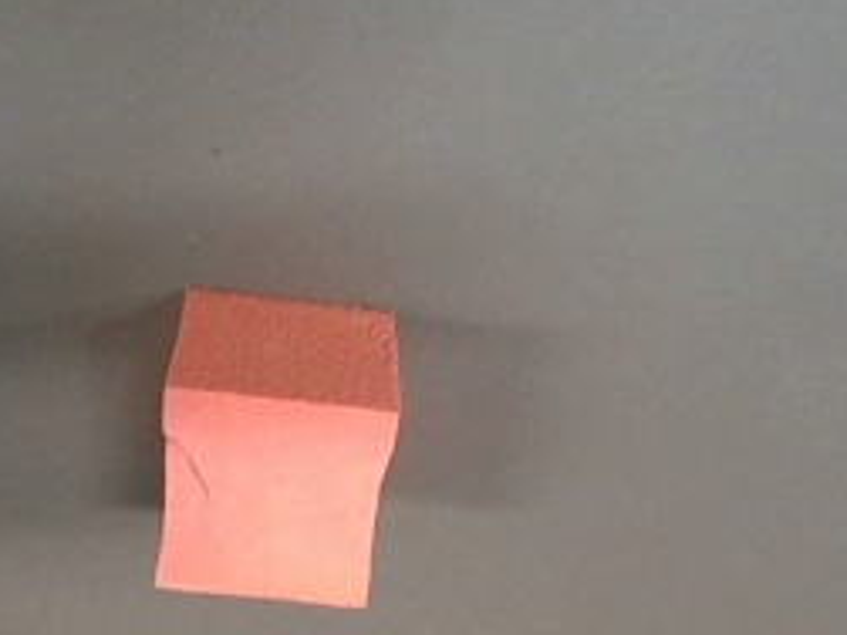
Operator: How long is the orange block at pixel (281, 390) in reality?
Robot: Around 82 mm
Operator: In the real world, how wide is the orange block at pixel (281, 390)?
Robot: Around 55 mm
